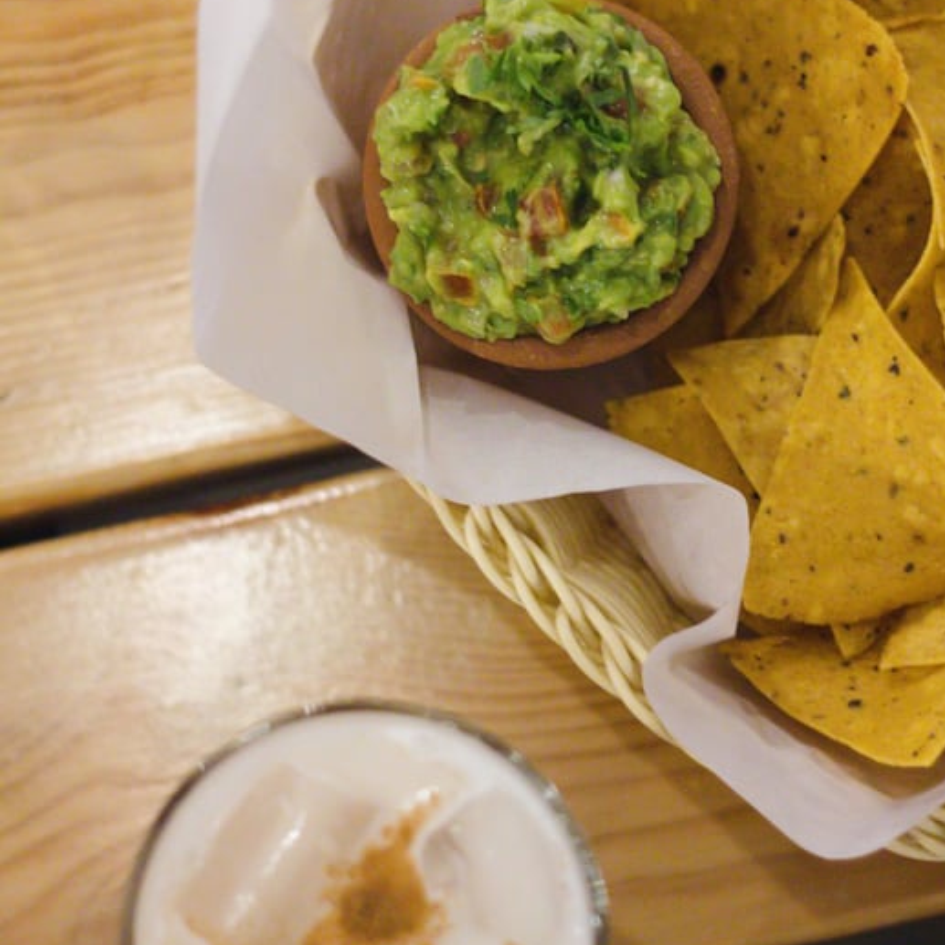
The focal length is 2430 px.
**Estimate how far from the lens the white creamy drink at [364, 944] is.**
Its depth is about 44.6 cm.

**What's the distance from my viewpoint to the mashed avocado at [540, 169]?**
It's about 47.2 cm away.

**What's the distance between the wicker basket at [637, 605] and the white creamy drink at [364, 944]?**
The distance is about 9.0 cm.

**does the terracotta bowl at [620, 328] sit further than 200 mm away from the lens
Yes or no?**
Yes.

